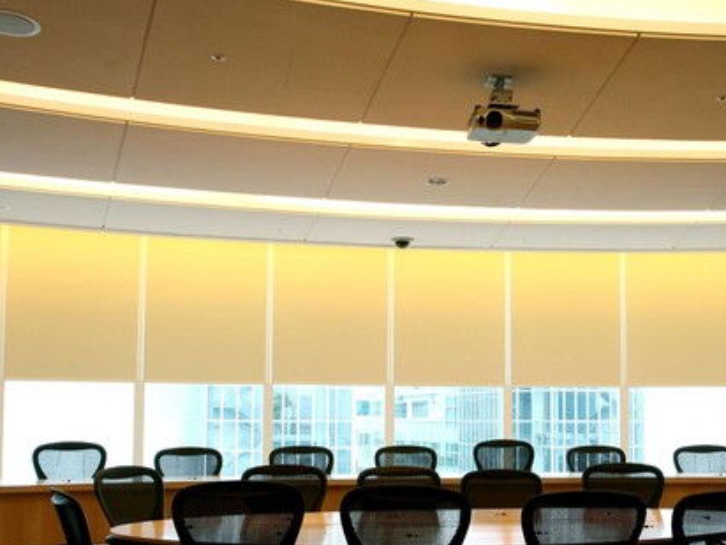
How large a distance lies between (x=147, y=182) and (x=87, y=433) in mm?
3622

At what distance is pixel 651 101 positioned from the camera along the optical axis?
5.68 m

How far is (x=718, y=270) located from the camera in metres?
10.6

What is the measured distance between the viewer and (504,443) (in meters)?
7.54

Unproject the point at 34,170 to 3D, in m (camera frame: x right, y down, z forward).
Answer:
(-2.63, -0.79, 6.79)

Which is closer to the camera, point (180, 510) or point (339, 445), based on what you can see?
point (180, 510)

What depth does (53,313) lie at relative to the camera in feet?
30.2

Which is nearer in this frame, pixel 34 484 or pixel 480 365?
pixel 34 484

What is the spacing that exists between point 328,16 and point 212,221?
393 cm

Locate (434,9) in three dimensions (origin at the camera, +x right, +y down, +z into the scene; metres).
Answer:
(0.38, -1.38, 4.68)

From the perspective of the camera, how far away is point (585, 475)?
5999 mm

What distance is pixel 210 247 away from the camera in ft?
32.3

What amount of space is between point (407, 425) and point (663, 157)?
476cm

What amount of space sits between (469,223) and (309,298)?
2.36 meters

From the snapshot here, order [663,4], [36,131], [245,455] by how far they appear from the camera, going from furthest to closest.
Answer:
[245,455]
[36,131]
[663,4]

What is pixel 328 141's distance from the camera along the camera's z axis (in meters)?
6.41

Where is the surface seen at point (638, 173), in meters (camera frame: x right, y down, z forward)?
(2.27, -0.78, 7.06)

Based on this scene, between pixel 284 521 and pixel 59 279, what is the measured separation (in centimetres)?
625

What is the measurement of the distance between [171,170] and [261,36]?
227 centimetres

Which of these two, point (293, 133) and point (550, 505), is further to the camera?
point (293, 133)

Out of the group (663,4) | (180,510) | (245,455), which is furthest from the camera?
(245,455)

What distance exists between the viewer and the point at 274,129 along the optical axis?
6.33 m

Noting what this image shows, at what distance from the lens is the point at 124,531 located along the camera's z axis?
15.2 ft
